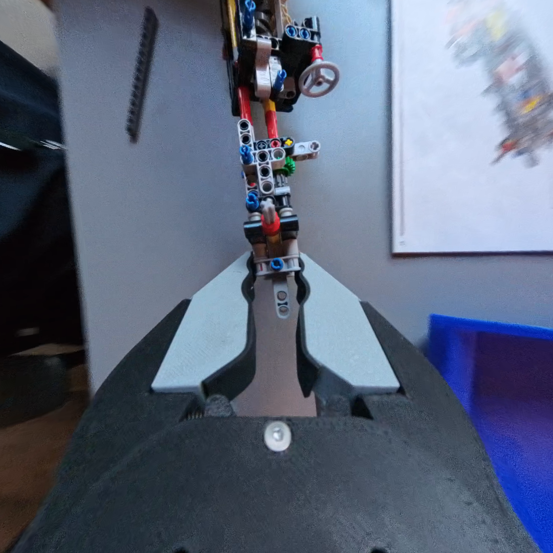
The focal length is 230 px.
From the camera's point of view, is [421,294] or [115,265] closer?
[421,294]

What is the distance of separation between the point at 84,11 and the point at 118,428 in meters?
0.39

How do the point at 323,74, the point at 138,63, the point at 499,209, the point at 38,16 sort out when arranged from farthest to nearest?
1. the point at 38,16
2. the point at 138,63
3. the point at 499,209
4. the point at 323,74

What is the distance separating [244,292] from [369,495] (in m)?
0.07

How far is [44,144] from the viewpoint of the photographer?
0.801 ft

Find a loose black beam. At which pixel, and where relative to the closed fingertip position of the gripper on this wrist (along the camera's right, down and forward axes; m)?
[142,74], offset (-0.129, -0.180, 0.071)

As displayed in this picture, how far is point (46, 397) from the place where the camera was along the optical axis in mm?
287

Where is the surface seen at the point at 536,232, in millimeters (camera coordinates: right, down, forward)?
(200, -34, 178)

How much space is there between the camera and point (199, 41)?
221 millimetres

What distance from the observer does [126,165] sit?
233mm

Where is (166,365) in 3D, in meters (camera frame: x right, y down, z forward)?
(-0.032, 0.026, 0.068)

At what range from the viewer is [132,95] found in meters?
0.22

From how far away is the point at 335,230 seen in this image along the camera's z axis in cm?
20.4

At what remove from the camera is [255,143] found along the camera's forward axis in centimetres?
12.6

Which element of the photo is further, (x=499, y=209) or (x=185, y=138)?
(x=185, y=138)

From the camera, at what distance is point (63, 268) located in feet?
0.98

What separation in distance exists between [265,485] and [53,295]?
0.41m

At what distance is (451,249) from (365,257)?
0.07m
